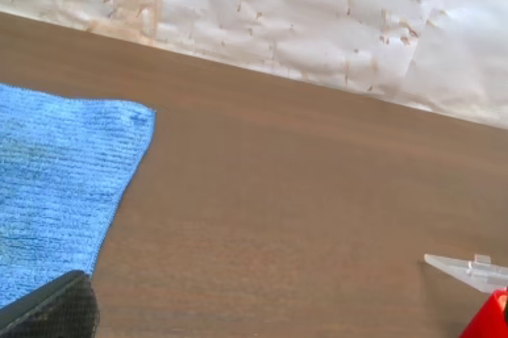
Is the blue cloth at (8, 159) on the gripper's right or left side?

Left

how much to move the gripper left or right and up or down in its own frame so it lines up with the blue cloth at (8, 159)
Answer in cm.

Left 23.2cm, down 8.5cm

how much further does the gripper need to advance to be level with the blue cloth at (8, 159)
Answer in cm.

Approx. 19.9cm

